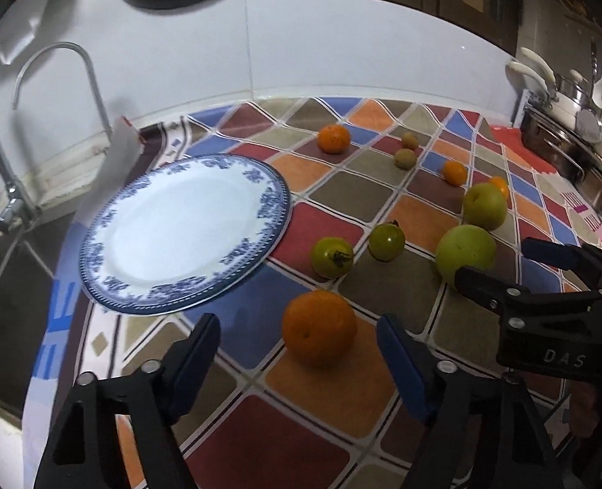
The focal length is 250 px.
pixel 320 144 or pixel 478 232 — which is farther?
pixel 320 144

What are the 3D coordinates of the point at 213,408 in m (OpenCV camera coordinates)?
(-0.049, 0.092, 0.114)

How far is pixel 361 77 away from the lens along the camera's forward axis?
0.378 m

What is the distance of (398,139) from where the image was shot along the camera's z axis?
35.8cm

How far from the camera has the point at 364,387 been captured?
0.123 m

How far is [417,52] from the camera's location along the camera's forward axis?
34.4 cm

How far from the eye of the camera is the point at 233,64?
0.320 meters

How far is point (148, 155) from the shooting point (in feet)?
1.087

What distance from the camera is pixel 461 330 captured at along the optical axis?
0.143 metres

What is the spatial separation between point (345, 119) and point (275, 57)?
0.163 m

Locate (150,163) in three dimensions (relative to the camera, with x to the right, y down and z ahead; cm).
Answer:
(-22.4, -12.3, 31.3)

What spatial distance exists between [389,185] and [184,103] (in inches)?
13.87

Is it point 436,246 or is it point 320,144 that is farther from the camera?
point 320,144

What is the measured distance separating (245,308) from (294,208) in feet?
0.351

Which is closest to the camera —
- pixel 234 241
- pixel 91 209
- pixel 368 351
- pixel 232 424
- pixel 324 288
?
pixel 232 424

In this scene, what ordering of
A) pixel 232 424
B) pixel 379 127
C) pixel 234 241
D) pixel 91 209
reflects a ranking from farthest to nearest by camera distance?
pixel 379 127
pixel 91 209
pixel 234 241
pixel 232 424

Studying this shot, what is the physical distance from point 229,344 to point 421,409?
4.63 inches

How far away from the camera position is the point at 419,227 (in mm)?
214

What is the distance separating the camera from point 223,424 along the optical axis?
0.354 feet

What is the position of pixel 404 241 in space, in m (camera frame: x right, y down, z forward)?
(0.079, -0.003, 0.180)

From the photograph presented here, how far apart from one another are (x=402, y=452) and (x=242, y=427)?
0.296 ft

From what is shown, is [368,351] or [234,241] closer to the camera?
[368,351]

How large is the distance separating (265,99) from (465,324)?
0.405 metres
